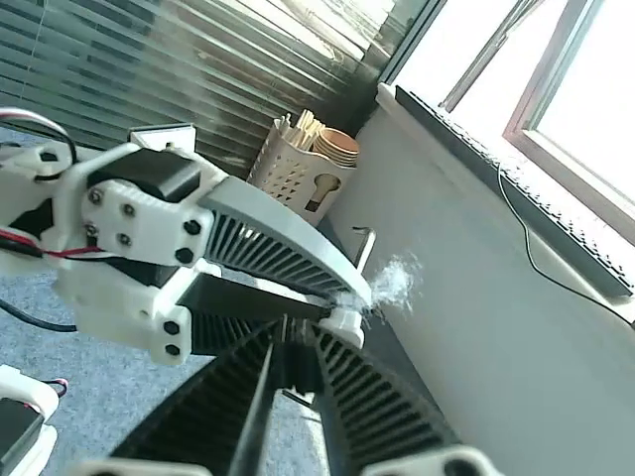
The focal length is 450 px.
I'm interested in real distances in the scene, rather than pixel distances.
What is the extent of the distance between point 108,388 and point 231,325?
27.7 cm

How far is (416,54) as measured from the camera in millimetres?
805

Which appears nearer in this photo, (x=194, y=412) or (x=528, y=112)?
(x=194, y=412)

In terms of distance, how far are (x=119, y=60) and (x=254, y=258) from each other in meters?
0.644

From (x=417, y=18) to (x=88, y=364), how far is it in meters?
0.703

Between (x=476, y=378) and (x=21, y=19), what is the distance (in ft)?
2.493

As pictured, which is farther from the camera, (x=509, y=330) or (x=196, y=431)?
(x=509, y=330)

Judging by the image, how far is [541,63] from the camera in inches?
26.72

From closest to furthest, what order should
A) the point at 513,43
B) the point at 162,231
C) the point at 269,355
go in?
the point at 269,355, the point at 162,231, the point at 513,43

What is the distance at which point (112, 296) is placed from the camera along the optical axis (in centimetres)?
16.2

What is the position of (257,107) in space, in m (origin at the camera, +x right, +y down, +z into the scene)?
(-0.119, -0.220, 0.755)

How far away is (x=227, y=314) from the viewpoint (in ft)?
0.591

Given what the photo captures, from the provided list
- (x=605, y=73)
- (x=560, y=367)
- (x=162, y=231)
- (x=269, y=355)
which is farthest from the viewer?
(x=605, y=73)

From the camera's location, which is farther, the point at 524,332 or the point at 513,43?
the point at 513,43

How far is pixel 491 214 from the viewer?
580 mm

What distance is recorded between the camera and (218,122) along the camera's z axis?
751 millimetres

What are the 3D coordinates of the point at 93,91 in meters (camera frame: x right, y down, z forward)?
(-0.357, -0.223, 0.686)

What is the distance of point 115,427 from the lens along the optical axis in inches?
14.62

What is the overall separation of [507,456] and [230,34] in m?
0.683

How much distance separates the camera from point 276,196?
0.689 metres

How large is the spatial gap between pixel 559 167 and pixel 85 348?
2.032ft

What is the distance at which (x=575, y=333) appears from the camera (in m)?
0.484

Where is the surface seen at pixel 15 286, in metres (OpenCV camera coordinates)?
(-0.290, 0.045, 0.416)
